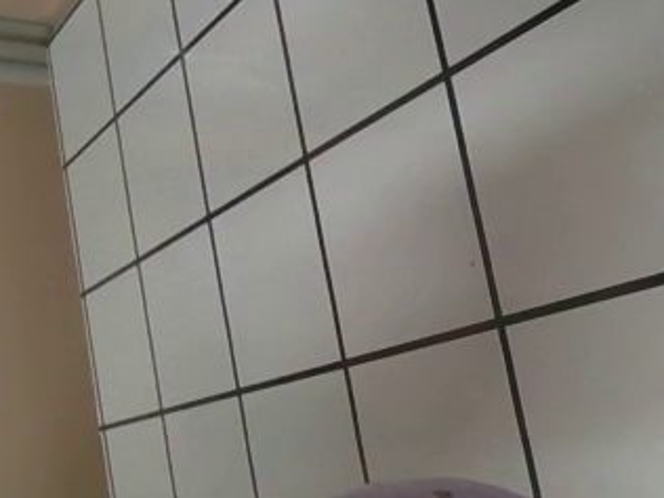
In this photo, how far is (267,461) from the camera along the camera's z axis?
44.2 cm

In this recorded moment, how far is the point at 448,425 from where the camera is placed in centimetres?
33.3

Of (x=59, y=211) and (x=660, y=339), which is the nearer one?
(x=660, y=339)

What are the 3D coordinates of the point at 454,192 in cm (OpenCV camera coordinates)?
(4.9, -2.2, 32.6)

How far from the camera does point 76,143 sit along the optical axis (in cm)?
64.0

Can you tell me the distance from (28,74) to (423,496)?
0.716 metres

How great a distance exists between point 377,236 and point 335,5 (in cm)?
10.9

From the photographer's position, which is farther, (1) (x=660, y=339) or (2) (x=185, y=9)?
(2) (x=185, y=9)

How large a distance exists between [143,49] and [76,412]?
0.289 m

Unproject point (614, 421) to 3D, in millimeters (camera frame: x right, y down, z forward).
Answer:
(95, 58, 269)

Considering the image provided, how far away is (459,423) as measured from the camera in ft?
1.075

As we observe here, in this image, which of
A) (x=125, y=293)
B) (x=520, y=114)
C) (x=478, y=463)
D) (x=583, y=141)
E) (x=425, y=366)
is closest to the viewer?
(x=583, y=141)

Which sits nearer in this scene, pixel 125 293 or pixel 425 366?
pixel 425 366

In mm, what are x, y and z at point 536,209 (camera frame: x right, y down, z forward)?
(74, -14, 294)

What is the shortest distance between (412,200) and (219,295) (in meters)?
0.169

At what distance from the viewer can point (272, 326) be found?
0.434 metres

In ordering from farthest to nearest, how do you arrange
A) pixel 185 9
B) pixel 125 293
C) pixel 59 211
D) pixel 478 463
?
pixel 59 211
pixel 125 293
pixel 185 9
pixel 478 463

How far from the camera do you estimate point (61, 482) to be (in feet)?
2.158

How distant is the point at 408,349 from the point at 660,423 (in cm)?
12.1

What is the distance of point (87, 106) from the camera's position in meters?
0.618

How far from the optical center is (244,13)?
44.5cm

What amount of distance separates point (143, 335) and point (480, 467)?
0.991ft

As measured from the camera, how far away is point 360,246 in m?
0.375
